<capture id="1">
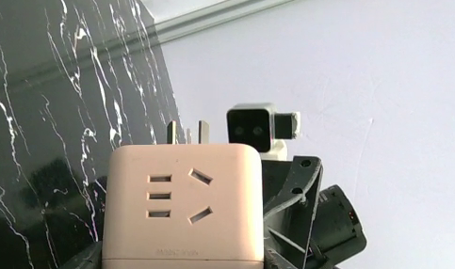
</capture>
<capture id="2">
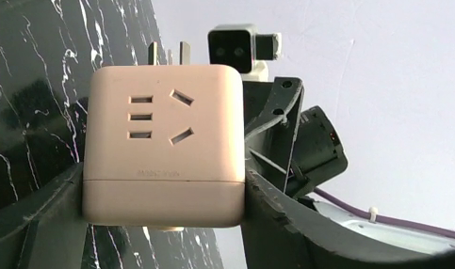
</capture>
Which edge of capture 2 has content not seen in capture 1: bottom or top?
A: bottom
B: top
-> A: bottom
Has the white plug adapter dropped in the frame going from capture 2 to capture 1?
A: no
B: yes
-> B: yes
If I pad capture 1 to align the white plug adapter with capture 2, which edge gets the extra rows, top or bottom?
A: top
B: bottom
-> B: bottom
